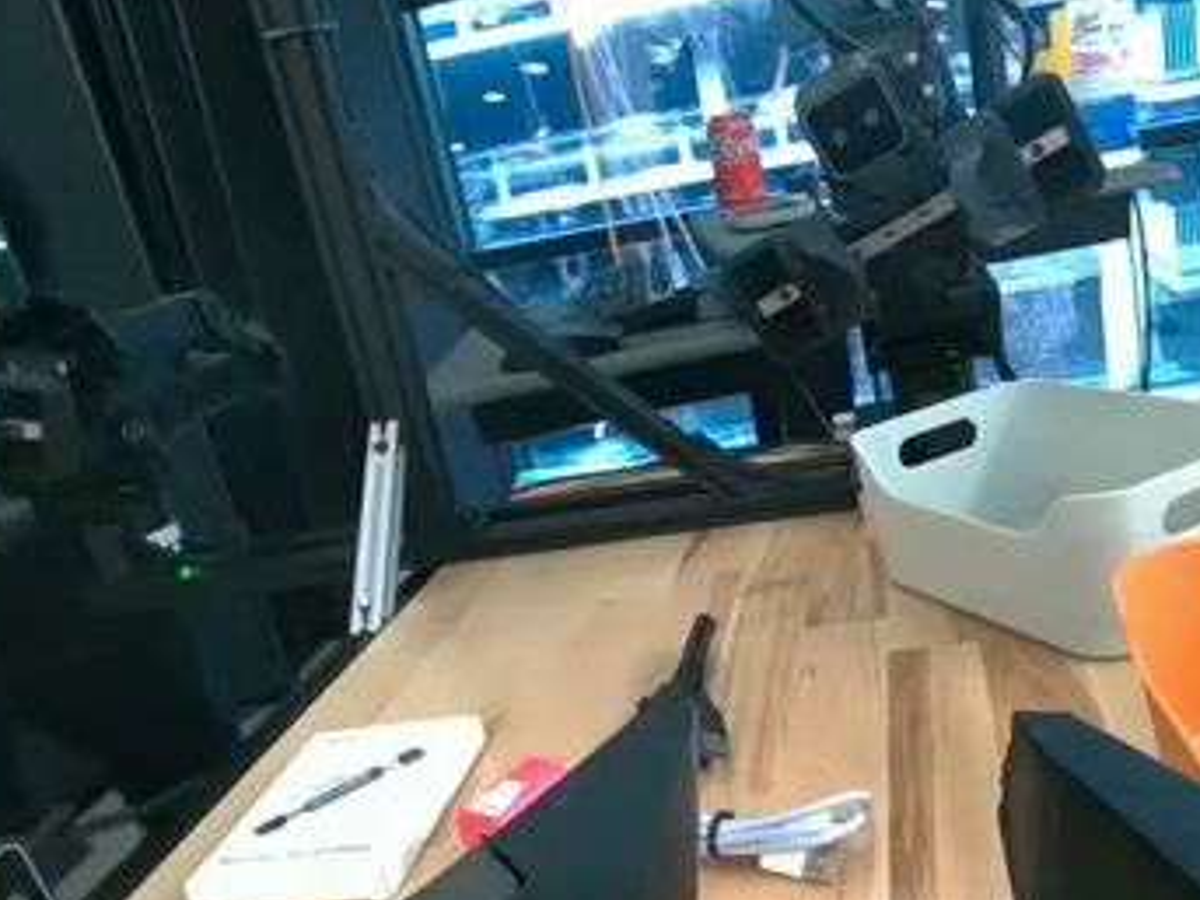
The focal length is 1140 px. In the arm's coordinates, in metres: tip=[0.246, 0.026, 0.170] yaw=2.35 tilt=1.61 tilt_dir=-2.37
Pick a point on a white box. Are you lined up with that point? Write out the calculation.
White box: at (341, 852)
Going straight down, the gripper lands: below the image
Offset right in the image ≈ -0.208 m
Offset up in the image ≈ 0.284 m
Image right, in the arm's axes = (cos(yaw), sin(yaw)) = (cos(2.35), sin(2.35)) = (-0.703, 0.711)
Image up, in the arm's axes = (-sin(yaw), cos(yaw)) = (-0.711, -0.703)
Move = offset right * image right + offset up * image up = -0.208 * (-0.703, 0.711) + 0.284 * (-0.711, -0.703) = (-0.056, -0.348) m
Goal = tip + move = (0.246, 0.026) + (-0.056, -0.348) = (0.190, -0.322) m
Length of the move = sqrt((-0.056)^2 + (-0.348)^2) = 0.352 m
Lined up (within 0.02 m)? 0.352 >= 0.02, so no
